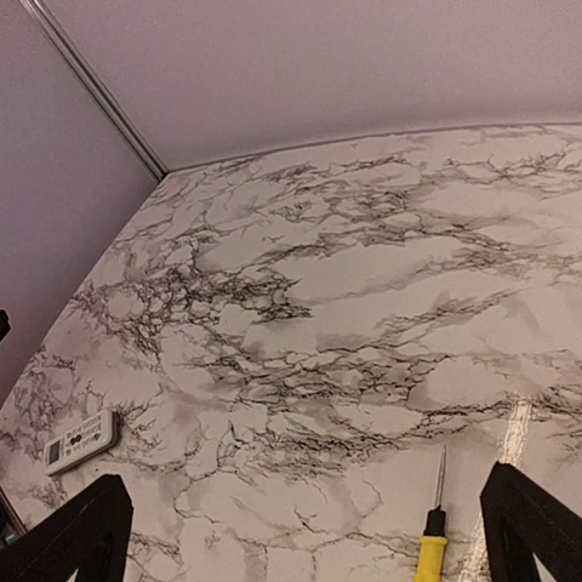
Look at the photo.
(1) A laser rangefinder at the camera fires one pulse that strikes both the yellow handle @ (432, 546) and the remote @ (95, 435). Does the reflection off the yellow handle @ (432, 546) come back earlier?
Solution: Yes.
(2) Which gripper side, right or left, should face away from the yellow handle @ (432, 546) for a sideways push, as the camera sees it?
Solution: Left.
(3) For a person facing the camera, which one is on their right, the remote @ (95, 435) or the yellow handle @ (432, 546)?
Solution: The remote.
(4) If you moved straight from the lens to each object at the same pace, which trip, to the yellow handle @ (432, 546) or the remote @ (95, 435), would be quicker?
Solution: The yellow handle.
